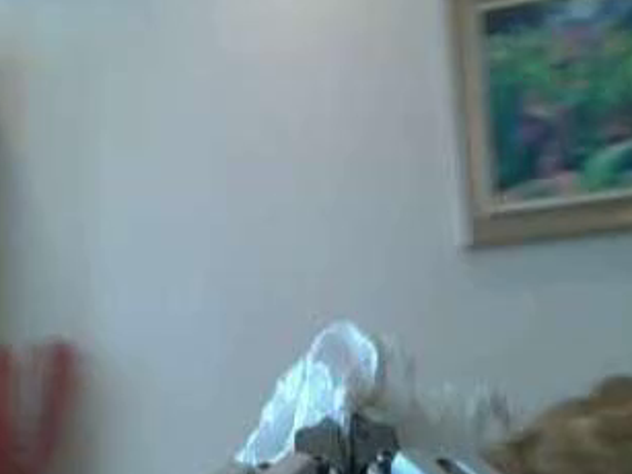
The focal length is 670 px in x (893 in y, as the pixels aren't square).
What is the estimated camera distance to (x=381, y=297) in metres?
2.076

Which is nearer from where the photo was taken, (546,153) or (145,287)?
(546,153)

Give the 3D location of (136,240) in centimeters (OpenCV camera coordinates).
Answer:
(-61.1, 0.6, 226.0)

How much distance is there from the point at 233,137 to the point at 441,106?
68.4cm

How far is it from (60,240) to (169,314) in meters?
0.463

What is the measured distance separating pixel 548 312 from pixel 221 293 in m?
1.011

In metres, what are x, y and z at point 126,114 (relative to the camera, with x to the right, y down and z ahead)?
(-0.665, -0.323, 2.317)

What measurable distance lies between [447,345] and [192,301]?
82.4cm

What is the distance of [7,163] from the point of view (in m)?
2.392

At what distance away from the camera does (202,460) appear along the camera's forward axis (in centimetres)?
211.7

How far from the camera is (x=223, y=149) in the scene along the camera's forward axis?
223.4 cm

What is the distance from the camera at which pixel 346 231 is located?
2.121 m

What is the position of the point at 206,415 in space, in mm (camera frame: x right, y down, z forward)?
(-352, 426, 2141)

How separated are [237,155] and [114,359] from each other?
659 millimetres

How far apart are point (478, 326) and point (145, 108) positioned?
4.072 ft

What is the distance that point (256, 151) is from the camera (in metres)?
2.210

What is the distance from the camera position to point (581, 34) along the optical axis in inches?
79.53

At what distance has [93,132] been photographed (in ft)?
7.659

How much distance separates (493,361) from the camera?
198.6 centimetres

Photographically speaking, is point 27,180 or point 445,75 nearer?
point 445,75

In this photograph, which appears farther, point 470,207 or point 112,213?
point 112,213
